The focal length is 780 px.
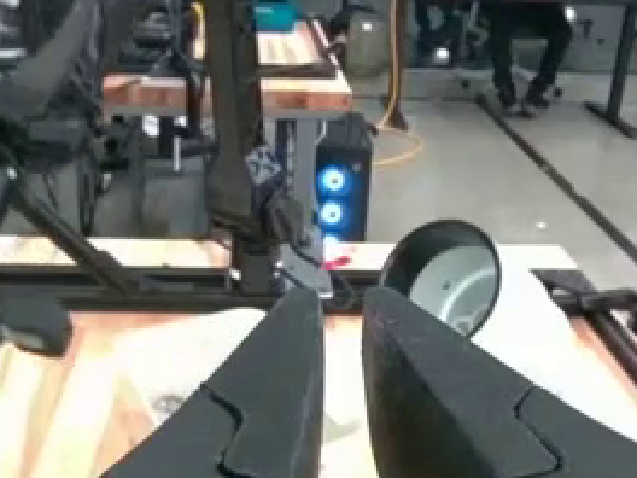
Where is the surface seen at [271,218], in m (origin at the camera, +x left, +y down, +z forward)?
(0.049, -0.021, 0.803)

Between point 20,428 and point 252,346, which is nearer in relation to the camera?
point 252,346

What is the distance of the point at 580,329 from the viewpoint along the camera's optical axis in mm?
845

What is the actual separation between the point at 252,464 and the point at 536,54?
4.588 m

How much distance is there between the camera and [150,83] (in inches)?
67.18

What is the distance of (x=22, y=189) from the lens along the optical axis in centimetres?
53.7

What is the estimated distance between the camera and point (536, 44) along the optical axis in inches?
172.24

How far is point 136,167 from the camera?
2747 millimetres

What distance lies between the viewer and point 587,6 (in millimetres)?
3992

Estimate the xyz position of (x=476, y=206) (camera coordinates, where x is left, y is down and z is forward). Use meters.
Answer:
(-0.611, -0.130, 3.096)

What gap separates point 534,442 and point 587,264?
278.0 centimetres

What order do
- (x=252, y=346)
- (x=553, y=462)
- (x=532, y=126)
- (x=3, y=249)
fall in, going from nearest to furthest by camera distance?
(x=553, y=462) < (x=252, y=346) < (x=3, y=249) < (x=532, y=126)

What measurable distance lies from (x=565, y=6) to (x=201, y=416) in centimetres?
403.1

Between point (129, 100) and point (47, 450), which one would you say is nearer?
point (47, 450)

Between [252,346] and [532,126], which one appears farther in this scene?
[532,126]

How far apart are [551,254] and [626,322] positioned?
0.558 ft

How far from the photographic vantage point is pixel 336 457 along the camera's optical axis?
2.105ft

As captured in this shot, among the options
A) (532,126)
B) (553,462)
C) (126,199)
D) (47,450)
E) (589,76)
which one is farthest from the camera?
(589,76)

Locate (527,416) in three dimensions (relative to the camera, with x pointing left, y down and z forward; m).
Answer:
(-0.018, 0.016, 0.071)

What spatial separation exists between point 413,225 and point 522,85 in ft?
5.858

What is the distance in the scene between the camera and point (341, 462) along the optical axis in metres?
0.636

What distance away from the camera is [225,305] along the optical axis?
832 millimetres

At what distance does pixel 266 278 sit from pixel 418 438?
0.756 meters
